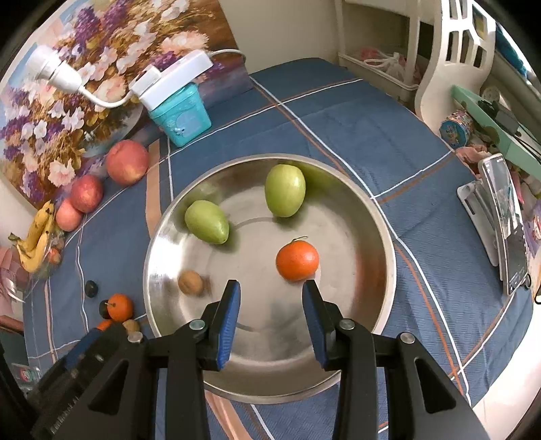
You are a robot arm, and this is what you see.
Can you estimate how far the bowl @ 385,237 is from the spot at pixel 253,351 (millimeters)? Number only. 147
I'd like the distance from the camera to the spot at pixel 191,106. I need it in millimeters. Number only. 242
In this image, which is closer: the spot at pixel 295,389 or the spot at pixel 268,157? spot at pixel 295,389
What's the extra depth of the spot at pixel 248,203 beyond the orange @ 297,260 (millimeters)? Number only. 63
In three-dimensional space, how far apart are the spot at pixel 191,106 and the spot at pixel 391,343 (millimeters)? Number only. 328
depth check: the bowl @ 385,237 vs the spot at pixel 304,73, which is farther spot at pixel 304,73
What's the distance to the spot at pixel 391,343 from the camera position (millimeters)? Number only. 65
